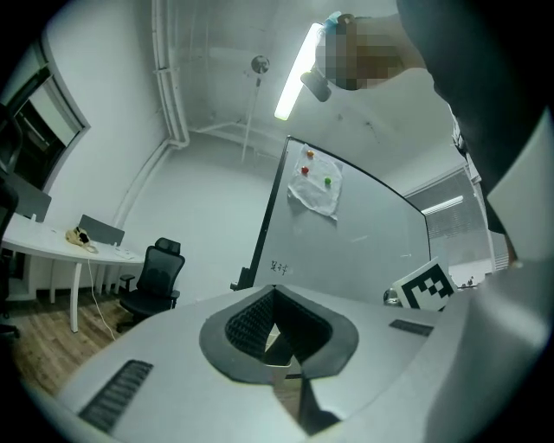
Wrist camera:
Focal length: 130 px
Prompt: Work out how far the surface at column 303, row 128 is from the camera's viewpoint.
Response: approximately 2.15 m

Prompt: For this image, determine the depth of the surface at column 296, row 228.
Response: approximately 0.40 m

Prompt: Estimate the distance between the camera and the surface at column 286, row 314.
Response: approximately 0.09 m

